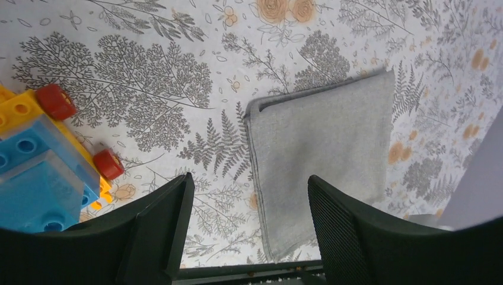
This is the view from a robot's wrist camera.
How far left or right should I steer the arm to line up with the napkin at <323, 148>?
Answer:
Right: 0.11 meters.
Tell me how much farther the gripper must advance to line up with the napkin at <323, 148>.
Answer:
0.16 meters.
